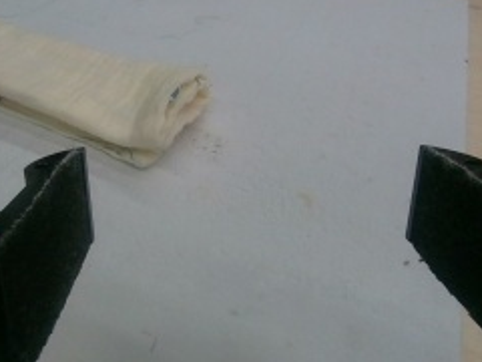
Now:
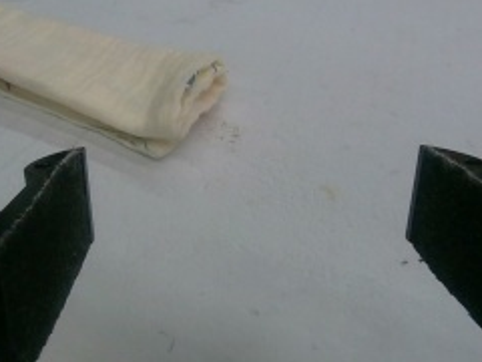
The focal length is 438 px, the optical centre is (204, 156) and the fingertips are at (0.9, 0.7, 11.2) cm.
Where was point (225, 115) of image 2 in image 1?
[208, 126]
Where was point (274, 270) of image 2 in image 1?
[252, 273]
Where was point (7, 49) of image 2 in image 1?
out of view
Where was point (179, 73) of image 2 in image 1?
[164, 86]
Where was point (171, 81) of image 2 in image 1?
[156, 94]
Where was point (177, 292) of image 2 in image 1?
[160, 294]
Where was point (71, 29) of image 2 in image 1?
[60, 44]
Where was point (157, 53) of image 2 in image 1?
[143, 67]
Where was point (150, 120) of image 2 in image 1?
[136, 131]
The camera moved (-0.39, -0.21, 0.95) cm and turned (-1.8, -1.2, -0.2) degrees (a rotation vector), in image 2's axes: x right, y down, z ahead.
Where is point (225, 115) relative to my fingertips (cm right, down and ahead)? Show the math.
In image 1: (208, 126)
Lens distortion: small
Corrected for the turn = (208, 126) rotated by (1.8, 1.2, 0.2) degrees = (217, 112)
Disparity in x = 217 − 225 = -8 px, too small to triangulate
Depth ≈ 24.2 cm
Right of the camera = (x − centre x) × depth ÷ focal length = (225 − 204) × 24.2 ÷ 438 = 1.2 cm
Down from the camera = (y − centre y) × depth ÷ focal length = (115 − 156) × 24.2 ÷ 438 = -2.3 cm
From the fingertips = (right, down, depth) − fingertips = (1.2, -2.3, 24.2) − (0.9, 0.7, 11.2) = (0.3, -3.0, 13.0) cm
Between the fingers? no
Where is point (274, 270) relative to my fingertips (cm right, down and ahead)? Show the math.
In image 1: (252, 273)
Lens distortion: small
Corrected for the turn = (252, 273) rotated by (1.8, 1.2, 0.2) degrees = (261, 259)
Disparity in x = 261 − 274 = -13 px
Pixels from centre = 261 − 204 = 57 px
Depth = (focal length × move right − pixels from centre × move ahead) ÷ disparity = (438 × (-0.39) − 57 × 0.95) ÷ (-13) = (-170.82 − 54.15) ÷ (-13) = -224.97 ÷ (-13) = 17.3 cm
Right of the camera = (x − centre x) × depth ÷ focal length = (274 − 204) × 17.3 ÷ 438 = 2.8 cm
Down from the camera = (y − centre y) × depth ÷ focal length = (270 − 156) × 17.3 ÷ 438 = 4.5 cm
From the fingertips = (right, down, depth) − fingertips = (2.8, 4.5, 17.3) − (0.9, 0.7, 11.2) = (1.9, 3.8, 6.1) cm
Between the fingers? no
